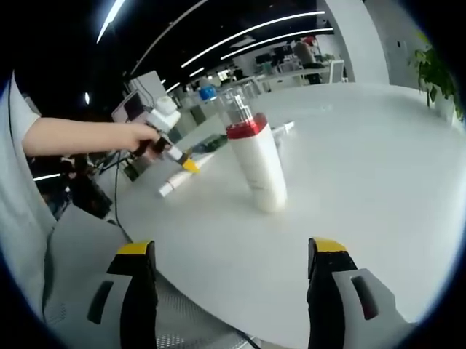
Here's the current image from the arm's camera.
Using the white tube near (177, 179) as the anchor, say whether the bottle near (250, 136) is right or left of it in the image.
right

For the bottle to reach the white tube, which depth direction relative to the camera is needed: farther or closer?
farther

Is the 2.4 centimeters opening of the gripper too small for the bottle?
Yes.

